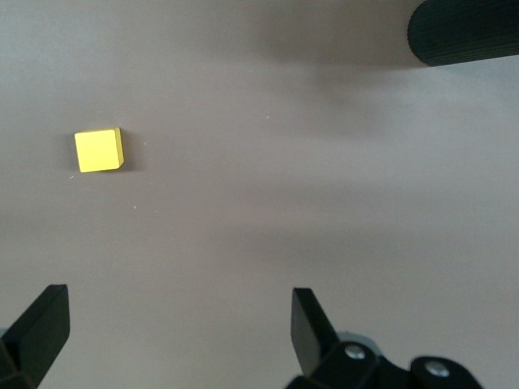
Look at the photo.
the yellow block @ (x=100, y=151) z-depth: 47.1 cm.
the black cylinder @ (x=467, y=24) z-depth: 40.2 cm.
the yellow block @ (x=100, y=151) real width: 5.4 cm.
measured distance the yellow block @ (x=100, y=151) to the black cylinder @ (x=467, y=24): 43.7 cm.
